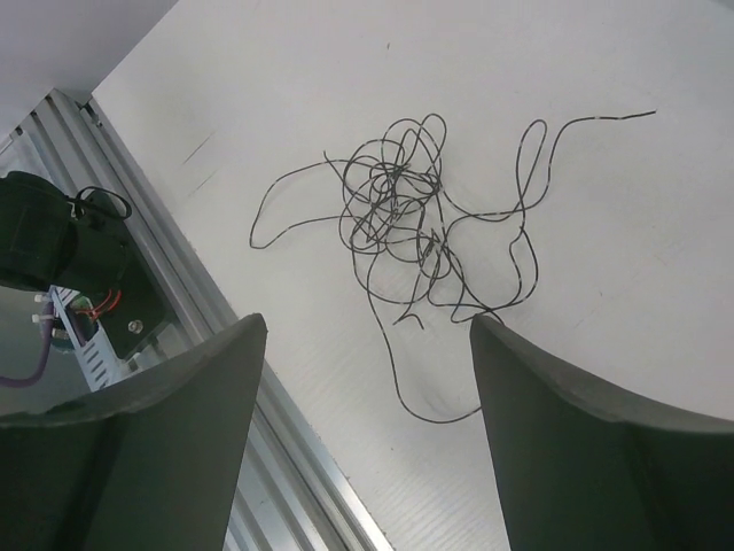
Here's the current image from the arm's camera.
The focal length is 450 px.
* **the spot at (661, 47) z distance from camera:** 34.5 cm
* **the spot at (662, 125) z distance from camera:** 32.9 cm
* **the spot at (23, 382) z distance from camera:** 46.3 cm
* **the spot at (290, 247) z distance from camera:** 39.9 cm
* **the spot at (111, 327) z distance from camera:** 43.2 cm
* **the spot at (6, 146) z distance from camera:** 60.4 cm
